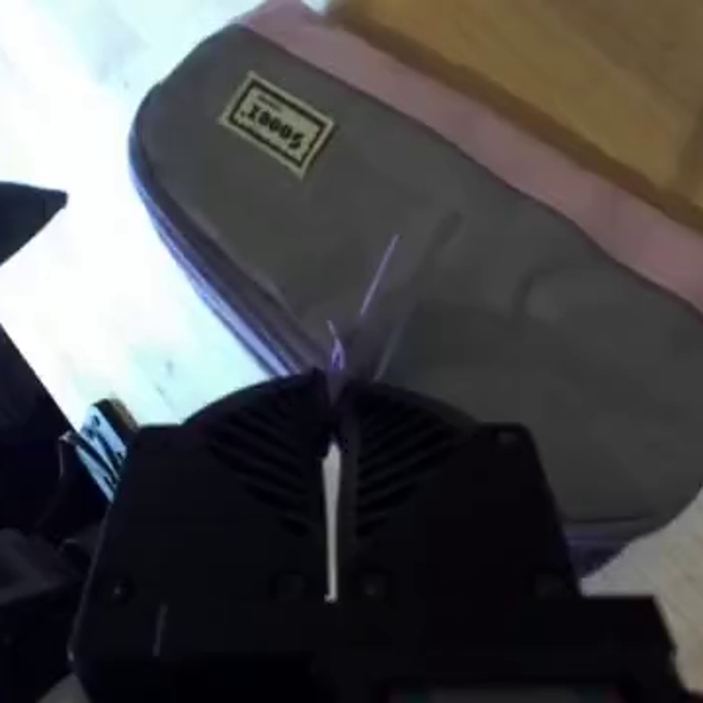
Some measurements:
How wide does the hand have to open to take the small yellow-edged label (mm)? Answer in a sentence.
It's about 21 millimetres across.

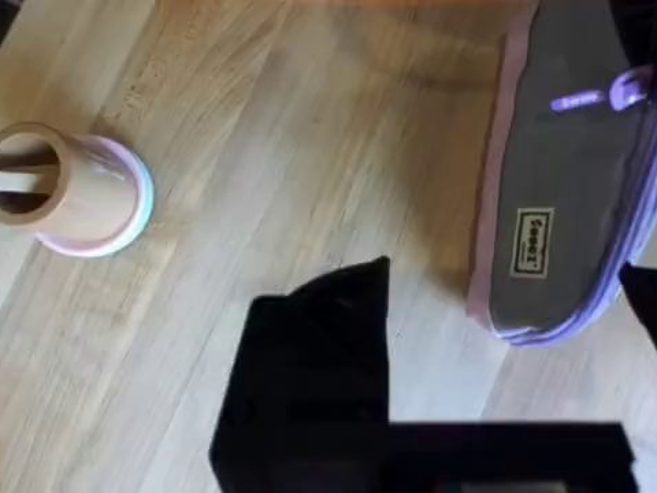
How wide does the hand have to open to take the small label (mm)? Answer in a sentence.
It's about 19 millimetres across.

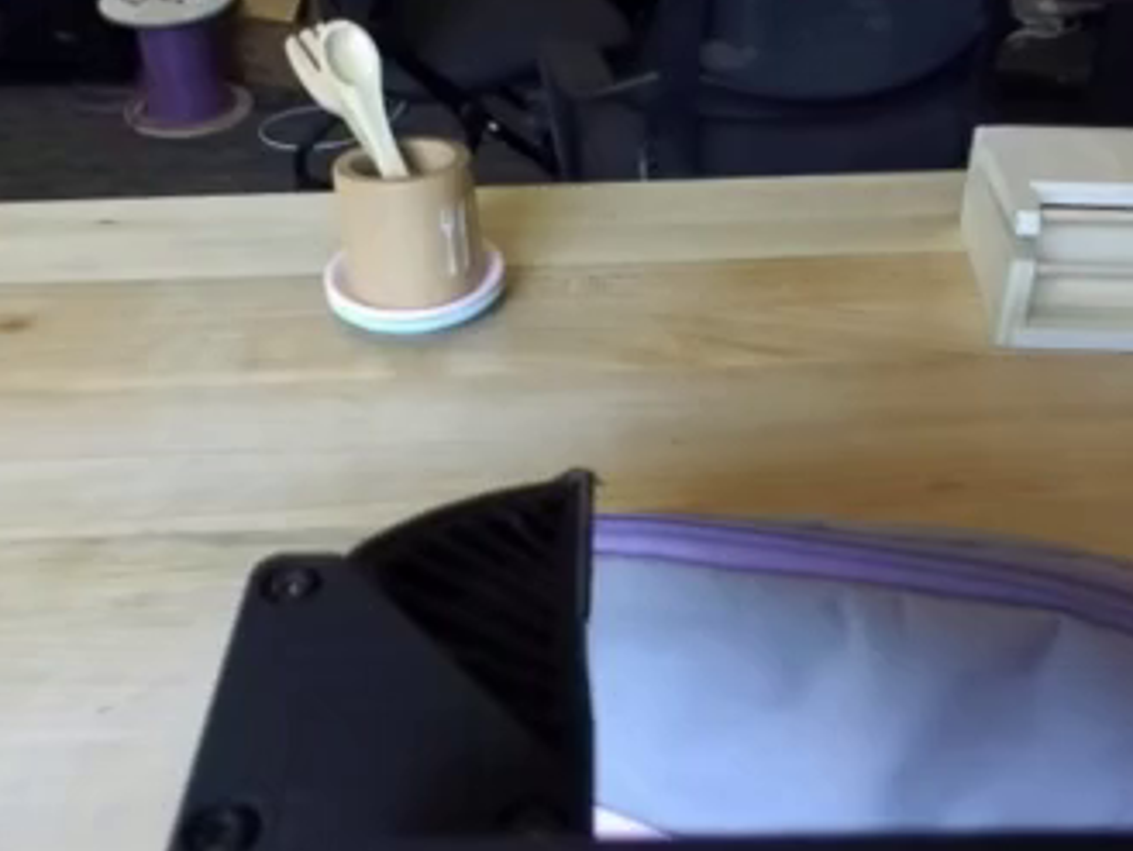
How wide does the hand have to open to take the tan cup near (414, 253) (mm)? Answer in a sentence.
It's about 57 millimetres across.

